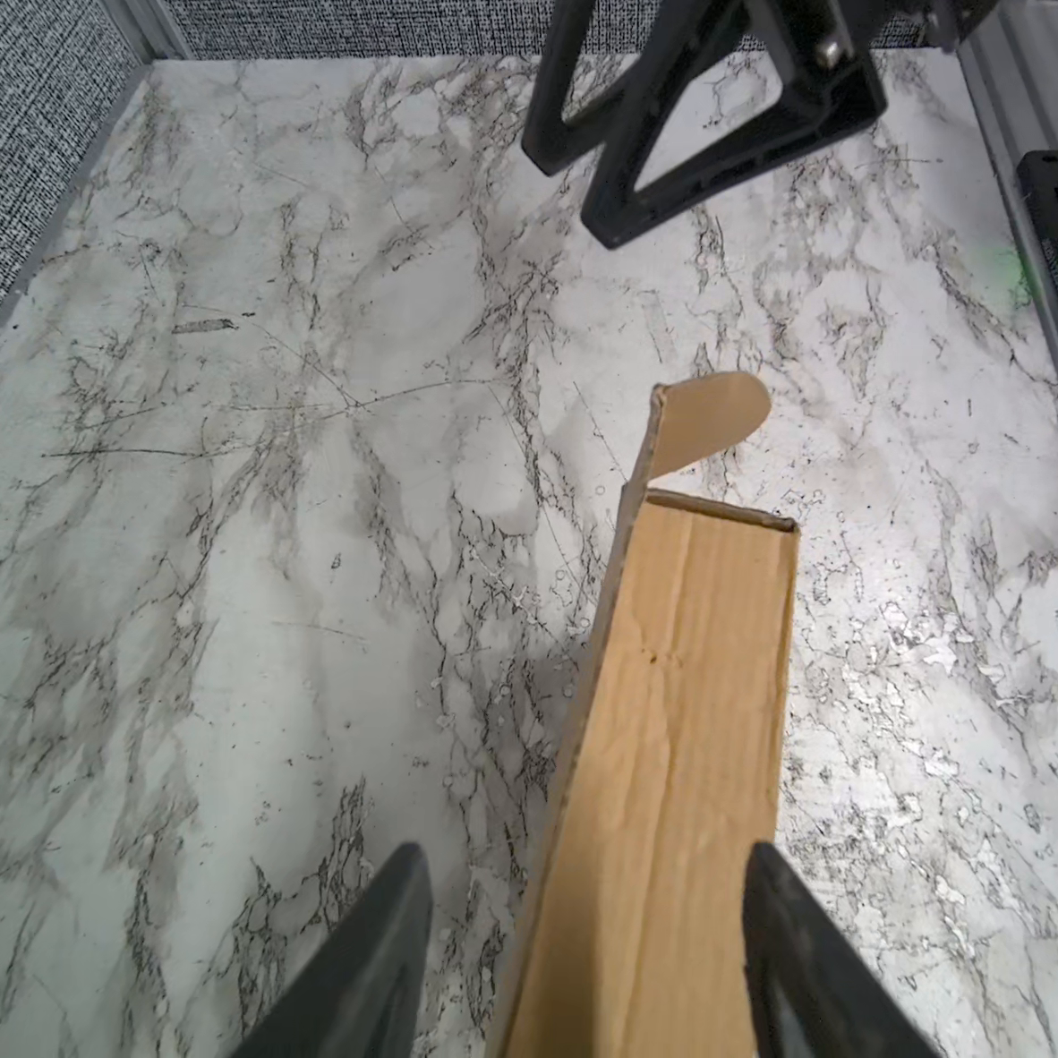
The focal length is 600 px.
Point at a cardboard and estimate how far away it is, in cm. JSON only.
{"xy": [627, 943], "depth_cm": 12.1}
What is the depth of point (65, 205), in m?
0.45
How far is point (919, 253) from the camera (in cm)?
39.9
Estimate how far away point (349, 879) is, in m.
0.27
